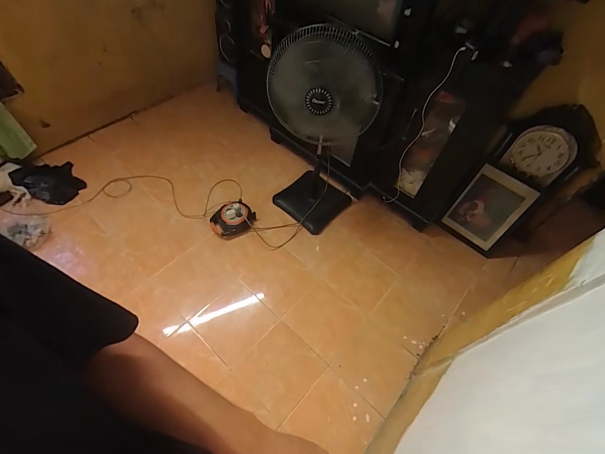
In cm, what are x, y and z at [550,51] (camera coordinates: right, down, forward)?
(92.5, -65.7, 117.8)

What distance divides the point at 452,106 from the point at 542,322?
1.013m

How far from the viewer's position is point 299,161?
6.641 ft

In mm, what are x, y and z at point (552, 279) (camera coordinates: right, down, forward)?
(617, 129, 777)

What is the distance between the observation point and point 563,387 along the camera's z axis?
50.3 cm

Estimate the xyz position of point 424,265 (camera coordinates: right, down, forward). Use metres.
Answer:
(0.646, 0.202, 1.668)

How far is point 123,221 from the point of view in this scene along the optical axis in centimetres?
177.7

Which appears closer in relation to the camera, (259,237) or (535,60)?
(535,60)

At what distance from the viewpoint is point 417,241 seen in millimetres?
1769

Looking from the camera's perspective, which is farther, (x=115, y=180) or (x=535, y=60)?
(x=115, y=180)

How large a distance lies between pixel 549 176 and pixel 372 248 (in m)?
0.904

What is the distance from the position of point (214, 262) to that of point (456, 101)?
1357 millimetres

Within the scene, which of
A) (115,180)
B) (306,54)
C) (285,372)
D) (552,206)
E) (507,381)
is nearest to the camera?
(507,381)

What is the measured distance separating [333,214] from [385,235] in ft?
1.043

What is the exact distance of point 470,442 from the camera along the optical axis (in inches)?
24.55

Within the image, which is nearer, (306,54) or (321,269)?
(306,54)

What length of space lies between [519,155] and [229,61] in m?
1.835

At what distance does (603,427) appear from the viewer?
1.257 ft

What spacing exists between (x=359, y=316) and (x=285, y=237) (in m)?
0.574

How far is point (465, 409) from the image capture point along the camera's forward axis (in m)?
0.736

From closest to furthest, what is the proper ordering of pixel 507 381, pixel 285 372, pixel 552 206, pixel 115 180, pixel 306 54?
pixel 507 381, pixel 306 54, pixel 285 372, pixel 552 206, pixel 115 180

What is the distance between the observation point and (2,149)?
5.271 ft

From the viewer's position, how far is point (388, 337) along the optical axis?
1.447 metres
